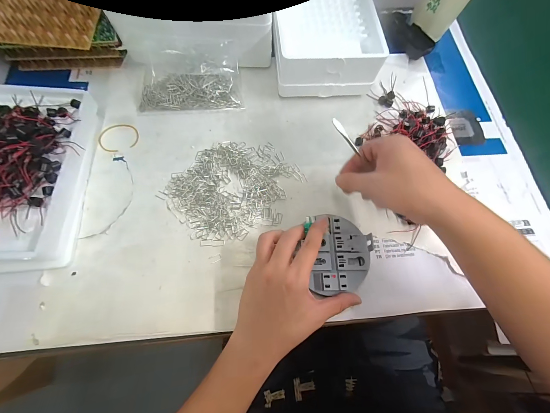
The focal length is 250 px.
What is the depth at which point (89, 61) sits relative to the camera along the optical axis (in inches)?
16.43

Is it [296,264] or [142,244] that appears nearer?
[296,264]

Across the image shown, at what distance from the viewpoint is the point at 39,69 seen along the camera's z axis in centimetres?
41.3

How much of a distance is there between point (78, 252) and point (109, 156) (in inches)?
5.66

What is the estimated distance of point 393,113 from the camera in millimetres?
405

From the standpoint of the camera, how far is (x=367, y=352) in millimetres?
412

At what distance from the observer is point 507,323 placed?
0.239 meters

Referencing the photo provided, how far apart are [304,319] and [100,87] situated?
1.590 feet

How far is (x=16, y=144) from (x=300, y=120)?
37.1cm

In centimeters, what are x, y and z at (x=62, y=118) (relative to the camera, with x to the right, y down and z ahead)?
(-29.9, -12.3, 34.5)

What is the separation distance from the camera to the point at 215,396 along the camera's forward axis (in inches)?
9.79

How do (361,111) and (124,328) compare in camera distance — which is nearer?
(124,328)

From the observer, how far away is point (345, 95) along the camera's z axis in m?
0.424

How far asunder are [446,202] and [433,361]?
1.183ft

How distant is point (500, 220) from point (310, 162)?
0.232 m

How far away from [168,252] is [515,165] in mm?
537

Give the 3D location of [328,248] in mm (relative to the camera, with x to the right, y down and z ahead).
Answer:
(69, 54, 313)

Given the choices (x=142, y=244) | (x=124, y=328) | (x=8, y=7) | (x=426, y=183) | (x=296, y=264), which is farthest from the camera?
(x=8, y=7)

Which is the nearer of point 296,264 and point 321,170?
point 296,264

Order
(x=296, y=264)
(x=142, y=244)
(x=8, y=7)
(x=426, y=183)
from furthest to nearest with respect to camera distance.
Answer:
1. (x=8, y=7)
2. (x=142, y=244)
3. (x=296, y=264)
4. (x=426, y=183)

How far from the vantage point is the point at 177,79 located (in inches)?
15.26

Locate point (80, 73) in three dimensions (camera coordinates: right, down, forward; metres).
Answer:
(-0.331, -0.226, 0.417)

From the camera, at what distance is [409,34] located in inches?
18.07
